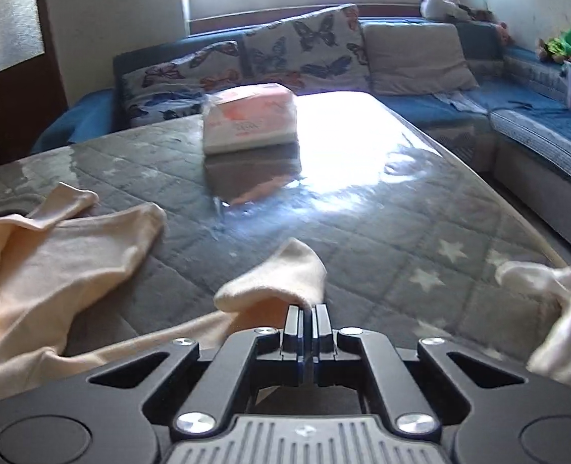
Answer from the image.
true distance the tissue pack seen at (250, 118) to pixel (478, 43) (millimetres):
2101
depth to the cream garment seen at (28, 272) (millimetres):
282
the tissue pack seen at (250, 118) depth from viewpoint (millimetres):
435
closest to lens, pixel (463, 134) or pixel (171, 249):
pixel (171, 249)
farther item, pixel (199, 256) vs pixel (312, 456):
pixel (199, 256)
